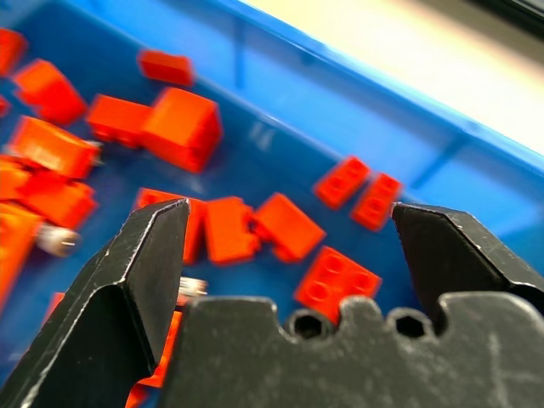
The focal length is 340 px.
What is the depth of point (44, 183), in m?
0.17
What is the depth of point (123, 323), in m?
0.06
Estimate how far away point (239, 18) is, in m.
0.15
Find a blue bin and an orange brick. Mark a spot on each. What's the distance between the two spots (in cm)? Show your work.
Blue bin: at (303, 106), depth ≈ 17.2 cm
Orange brick: at (282, 224), depth ≈ 16.6 cm
Difference across the image ≈ 6.1 cm
Depth difference = 17.2 - 16.6 = 0.6 cm
Total distance = sqrt(difference across the image^2 + depth difference^2) = sqrt(6.1^2 + 0.6^2) = 6.1 cm
